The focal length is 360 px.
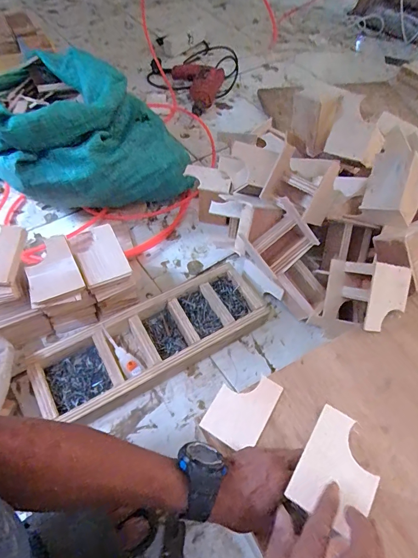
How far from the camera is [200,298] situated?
0.68m

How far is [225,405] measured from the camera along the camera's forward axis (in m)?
0.47

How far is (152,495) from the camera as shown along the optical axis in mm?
335

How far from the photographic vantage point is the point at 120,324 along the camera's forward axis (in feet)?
2.10

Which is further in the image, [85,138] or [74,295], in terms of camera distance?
[85,138]

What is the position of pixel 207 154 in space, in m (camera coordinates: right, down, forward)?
(-0.004, -0.327, 0.958)

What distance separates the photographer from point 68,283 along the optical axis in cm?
55.9

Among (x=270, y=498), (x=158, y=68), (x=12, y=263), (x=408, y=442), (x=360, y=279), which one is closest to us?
(x=270, y=498)

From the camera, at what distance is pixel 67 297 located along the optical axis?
0.56 meters

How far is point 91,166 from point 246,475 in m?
0.57

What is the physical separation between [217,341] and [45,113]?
499 mm

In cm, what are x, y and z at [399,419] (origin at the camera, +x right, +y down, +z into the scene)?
(24.6, 18.2, 47.0)

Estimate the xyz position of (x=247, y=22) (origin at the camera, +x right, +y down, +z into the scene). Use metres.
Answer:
(0.141, -0.946, 1.344)

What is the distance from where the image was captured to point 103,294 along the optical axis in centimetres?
60.6

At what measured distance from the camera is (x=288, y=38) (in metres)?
1.26

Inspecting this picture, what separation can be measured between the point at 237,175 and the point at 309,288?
27.0 centimetres

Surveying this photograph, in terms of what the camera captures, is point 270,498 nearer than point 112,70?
Yes

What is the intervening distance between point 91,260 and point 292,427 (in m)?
0.39

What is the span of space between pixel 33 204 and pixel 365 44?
136.6 cm

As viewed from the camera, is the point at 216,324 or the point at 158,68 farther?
the point at 158,68

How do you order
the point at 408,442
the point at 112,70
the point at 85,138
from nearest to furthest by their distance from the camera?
the point at 408,442 → the point at 85,138 → the point at 112,70

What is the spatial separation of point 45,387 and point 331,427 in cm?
42.2

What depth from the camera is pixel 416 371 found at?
505 millimetres
